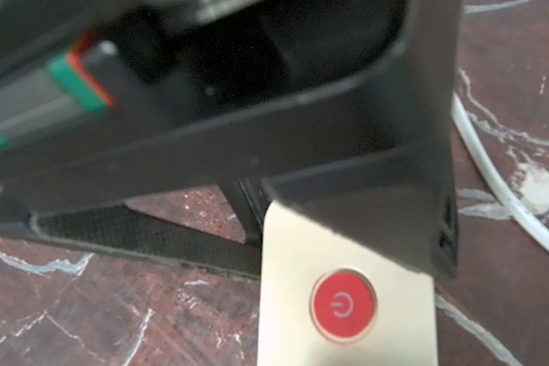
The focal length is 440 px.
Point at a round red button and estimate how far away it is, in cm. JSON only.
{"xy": [342, 304], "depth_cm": 11.4}
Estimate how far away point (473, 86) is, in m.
0.156
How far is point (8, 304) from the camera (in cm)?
16.3
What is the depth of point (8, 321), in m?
0.162
